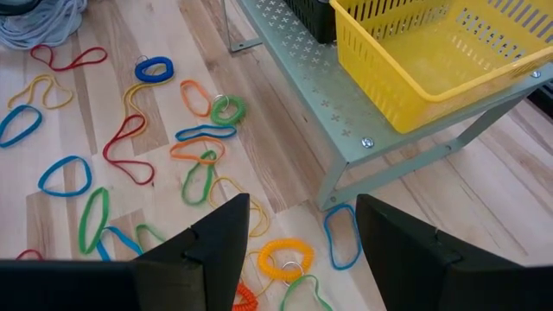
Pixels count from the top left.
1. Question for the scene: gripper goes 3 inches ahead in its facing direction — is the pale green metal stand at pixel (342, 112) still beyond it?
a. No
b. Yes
b
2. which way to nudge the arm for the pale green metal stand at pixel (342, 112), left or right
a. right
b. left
a
